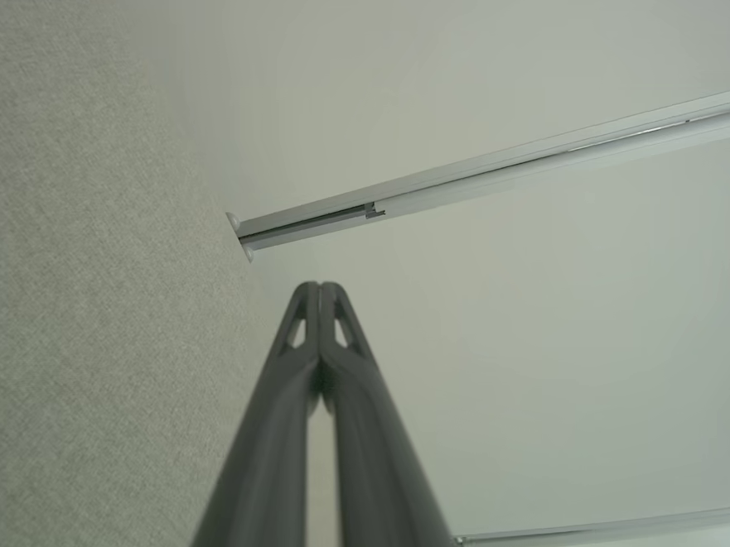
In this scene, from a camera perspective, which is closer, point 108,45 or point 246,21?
point 108,45

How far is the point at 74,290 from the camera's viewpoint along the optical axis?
0.192m

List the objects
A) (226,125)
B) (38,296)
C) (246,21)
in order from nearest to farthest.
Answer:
(38,296) < (246,21) < (226,125)

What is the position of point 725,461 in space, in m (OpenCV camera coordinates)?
(0.906, 0.474, 1.063)

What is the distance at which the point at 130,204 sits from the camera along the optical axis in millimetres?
251

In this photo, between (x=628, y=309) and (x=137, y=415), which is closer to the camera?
(x=137, y=415)

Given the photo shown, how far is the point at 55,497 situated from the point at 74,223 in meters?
0.132

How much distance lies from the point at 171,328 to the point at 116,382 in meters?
0.060

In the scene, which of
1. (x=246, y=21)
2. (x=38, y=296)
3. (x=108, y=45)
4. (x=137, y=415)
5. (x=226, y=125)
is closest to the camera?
(x=38, y=296)

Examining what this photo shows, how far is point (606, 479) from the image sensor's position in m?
1.103

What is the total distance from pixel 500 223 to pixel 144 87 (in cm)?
60.8

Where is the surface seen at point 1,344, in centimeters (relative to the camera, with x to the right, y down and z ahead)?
(-14.8, 2.9, 15.1)

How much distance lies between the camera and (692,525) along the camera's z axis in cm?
119.5

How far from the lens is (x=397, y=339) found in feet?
2.876

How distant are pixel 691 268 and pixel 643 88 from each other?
1.202ft

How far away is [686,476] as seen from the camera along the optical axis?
109.2 centimetres

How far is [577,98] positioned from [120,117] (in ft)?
2.108

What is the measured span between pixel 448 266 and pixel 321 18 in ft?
1.548

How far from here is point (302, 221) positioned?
2.452 feet

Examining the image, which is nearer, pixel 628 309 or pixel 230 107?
pixel 230 107

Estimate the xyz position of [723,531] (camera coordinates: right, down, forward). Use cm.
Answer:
(102.9, 74.3, 120.0)

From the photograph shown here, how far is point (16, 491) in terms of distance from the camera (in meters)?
0.145

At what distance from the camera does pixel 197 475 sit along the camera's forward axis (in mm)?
252
